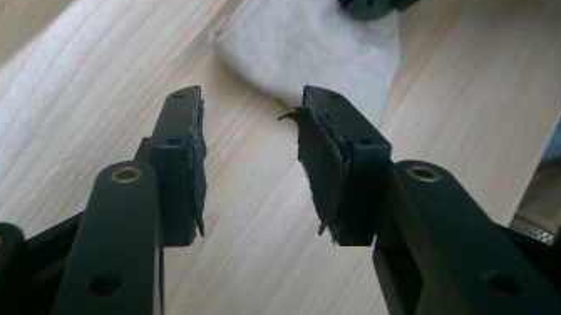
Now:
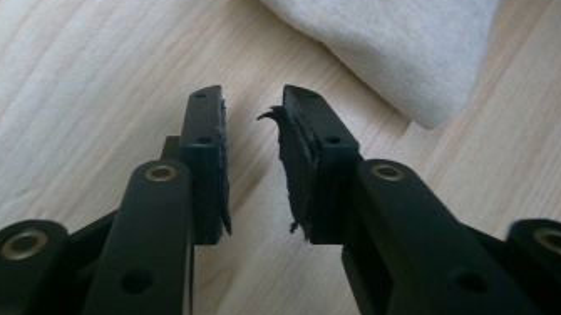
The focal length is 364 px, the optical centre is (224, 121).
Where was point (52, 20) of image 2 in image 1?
[89, 40]
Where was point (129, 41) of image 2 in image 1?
[143, 56]
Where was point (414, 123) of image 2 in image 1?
hidden
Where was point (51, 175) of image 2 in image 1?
[86, 148]
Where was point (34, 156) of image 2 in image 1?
[75, 135]
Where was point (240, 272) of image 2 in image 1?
[219, 220]
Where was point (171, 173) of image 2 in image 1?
on the gripper
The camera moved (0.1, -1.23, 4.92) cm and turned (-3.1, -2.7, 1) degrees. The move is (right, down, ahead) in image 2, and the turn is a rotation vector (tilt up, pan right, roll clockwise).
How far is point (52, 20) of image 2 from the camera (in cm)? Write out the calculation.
Match in image 1: (89, 40)
Lens distortion: small
With the camera's turn undone = (89, 40) rotated by (3.1, 2.7, -1) degrees = (105, 23)
Disparity in x = 105 - 52 = 53 px
Pixels from centre = 105 - 224 = -119 px
Depth = (focal length * move right - pixels from centre * move ahead) / disparity = (364 * 0.1 - (-119) * 4.92) / 53 = (36.4 - (-585.48)) / 53 = 621.88 / 53 = 11.7 cm
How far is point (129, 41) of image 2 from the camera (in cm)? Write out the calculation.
Match in image 1: (143, 56)
Lens distortion: small
With the camera's turn undone = (143, 56) rotated by (3.1, 2.7, -1) degrees = (159, 37)
Disparity in x = 159 - 129 = 30 px
Pixels from centre = 159 - 224 = -65 px
Depth = (focal length * move right - pixels from centre * move ahead) / disparity = (364 * 0.1 - (-65) * 4.92) / 30 = (36.4 - (-319.8)) / 30 = 356.2 / 30 = 11.9 cm
